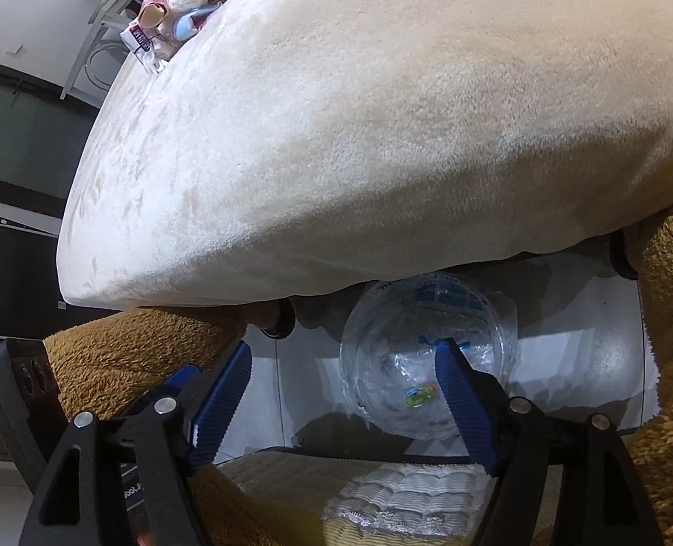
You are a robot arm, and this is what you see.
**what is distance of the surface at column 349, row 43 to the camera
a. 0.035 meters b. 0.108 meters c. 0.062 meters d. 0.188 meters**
b.

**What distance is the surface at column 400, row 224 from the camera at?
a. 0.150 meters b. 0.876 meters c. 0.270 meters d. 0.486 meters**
a.

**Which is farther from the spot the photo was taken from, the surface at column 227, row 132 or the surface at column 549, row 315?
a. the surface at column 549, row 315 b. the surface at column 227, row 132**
a.

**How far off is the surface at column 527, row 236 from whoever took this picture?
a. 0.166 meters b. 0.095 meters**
a.

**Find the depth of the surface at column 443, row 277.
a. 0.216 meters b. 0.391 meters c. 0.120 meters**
b.

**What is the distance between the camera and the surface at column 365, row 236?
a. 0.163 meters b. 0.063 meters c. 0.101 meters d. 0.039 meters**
a.

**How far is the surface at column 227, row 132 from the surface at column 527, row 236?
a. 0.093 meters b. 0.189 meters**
b.

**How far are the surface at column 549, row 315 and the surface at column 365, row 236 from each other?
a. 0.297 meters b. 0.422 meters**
b.

